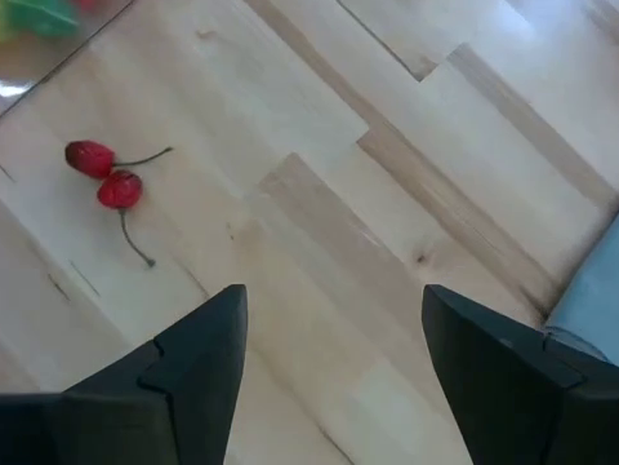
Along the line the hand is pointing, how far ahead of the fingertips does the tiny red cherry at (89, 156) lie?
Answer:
113 millimetres
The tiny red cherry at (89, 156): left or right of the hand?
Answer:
left
